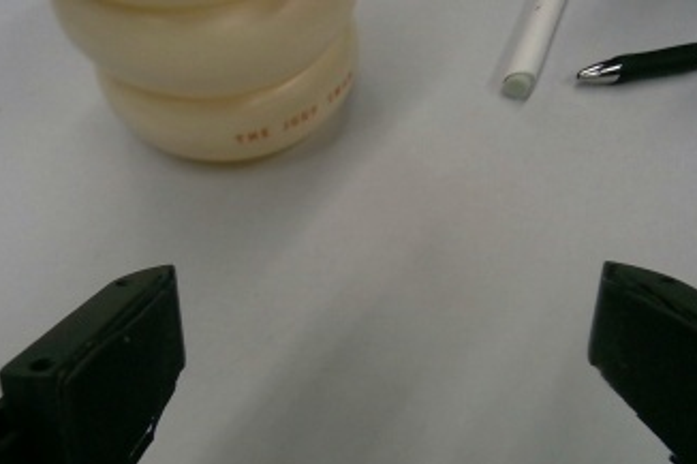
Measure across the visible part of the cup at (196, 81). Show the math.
Physical span ≈ 8.7 cm
Edges: (101, 81), (351, 81)
Apparent span = 351 - 101 = 250 px
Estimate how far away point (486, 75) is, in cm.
20.4
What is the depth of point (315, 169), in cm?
18.2
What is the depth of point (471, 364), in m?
0.15
